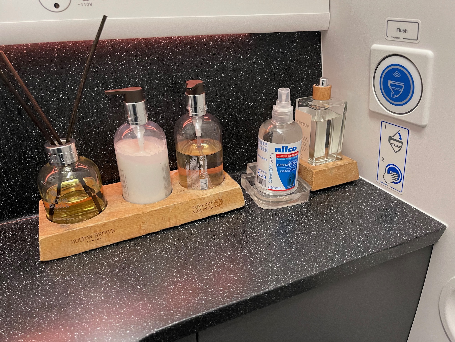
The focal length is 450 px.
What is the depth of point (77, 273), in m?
0.59
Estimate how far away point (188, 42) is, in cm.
69.1
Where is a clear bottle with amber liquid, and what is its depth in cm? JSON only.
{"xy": [198, 142], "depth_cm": 67.0}
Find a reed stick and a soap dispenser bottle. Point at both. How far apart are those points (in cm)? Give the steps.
Reed stick: at (84, 78), depth ≈ 57.5 cm
Soap dispenser bottle: at (141, 152), depth ≈ 62.1 cm
Offset across the image ≈ 11.1 cm
Depth offset = 62.1 − 57.5 = 4.6 cm
Total distance = √(offset across the image² + depth offset²) = √(11.1² + 4.6²) = 12.0 cm
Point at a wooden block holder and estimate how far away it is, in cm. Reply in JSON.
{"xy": [135, 218], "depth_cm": 63.2}
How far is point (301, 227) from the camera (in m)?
0.66
